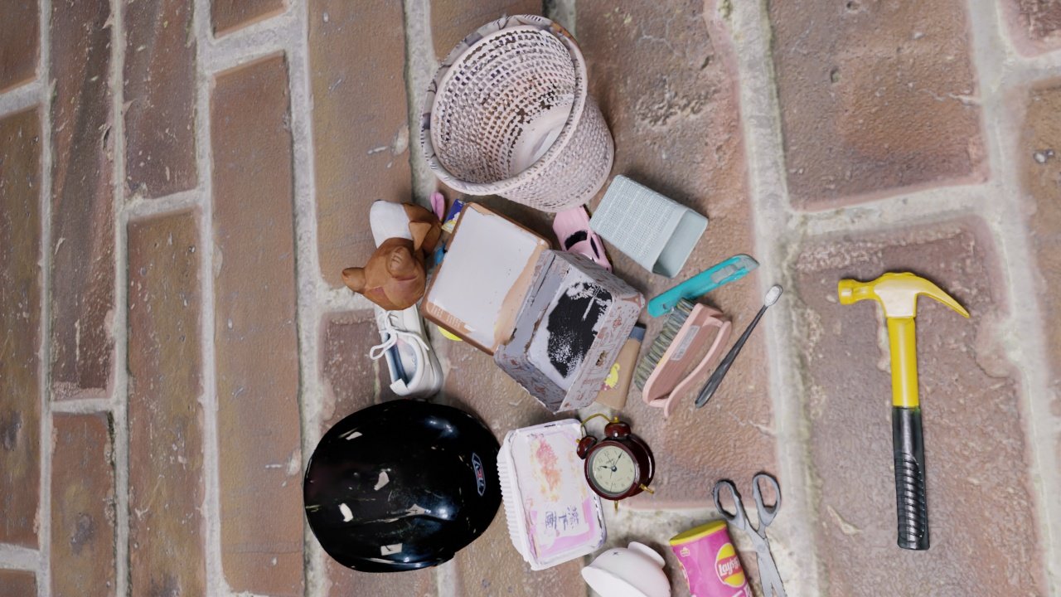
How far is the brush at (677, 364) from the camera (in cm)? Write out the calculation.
Edges: (714, 308), (647, 404)
True size across the view ~ 14.6 cm
Size in pixels = sqrt((714 - 647)**2 + (404 - 308)**2) = 117 px
Focal length ~ 760 px
Depth = focal length * true size / size in pixels = 760 * 14.6 / 117 = 94.8 cm
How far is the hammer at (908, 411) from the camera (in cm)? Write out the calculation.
Edges: (862, 282), (925, 550)
True size across the view ~ 30.2 cm
Size in pixels = sqrt((925 - 862)**2 + (550 - 282)**2) = 275 px
Depth = focal length * true size / size in pixels = 760 * 30.2 / 275 = 83.5 cm
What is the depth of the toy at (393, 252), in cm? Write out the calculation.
Edges: (437, 192), (384, 310)
True size across the view ~ 18.3 cm
Size in pixels = sqrt((437 - 384)**2 + (310 - 192)**2) = 129 px
Depth = focal length * true size / size in pixels = 760 * 18.3 / 129 = 107.8 cm
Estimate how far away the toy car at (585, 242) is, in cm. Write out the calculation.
Edges: (578, 206), (611, 271)
True size across the view ~ 9.9 cm
Size in pixels = sqrt((611 - 578)**2 + (271 - 206)**2) = 73 px
Depth = focal length * true size / size in pixels = 760 * 9.9 / 73 = 103.1 cm
